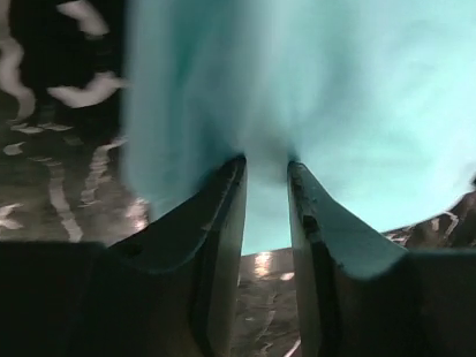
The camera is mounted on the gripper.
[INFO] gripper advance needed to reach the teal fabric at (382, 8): 2.7 cm.
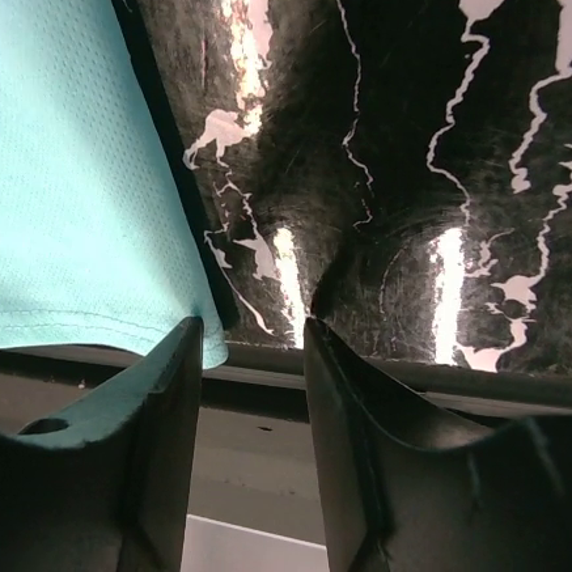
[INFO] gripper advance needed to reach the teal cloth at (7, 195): 2.5 cm.
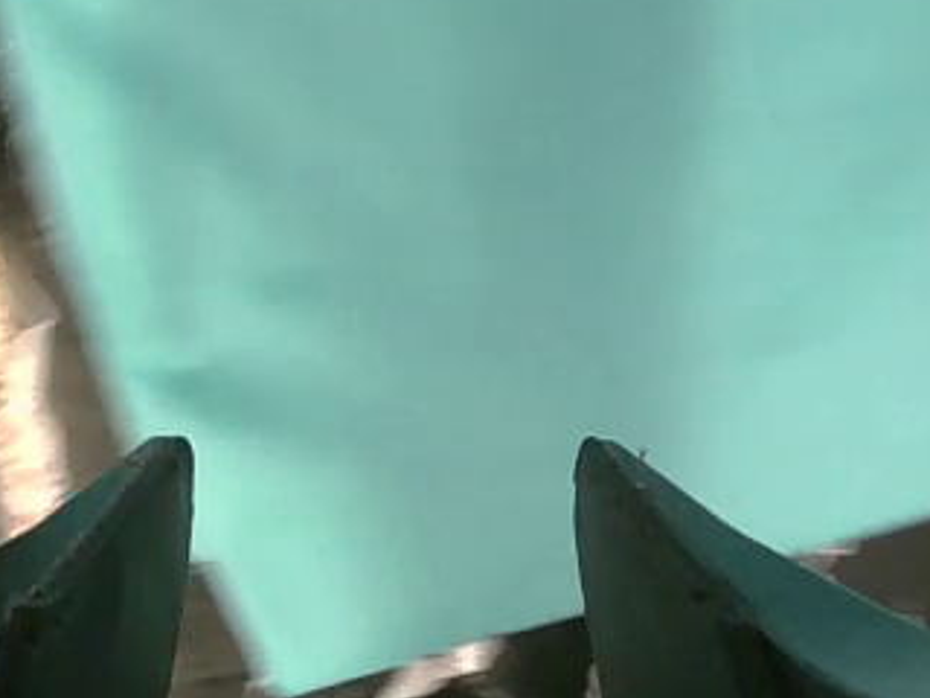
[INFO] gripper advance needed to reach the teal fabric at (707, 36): 12.1 cm.
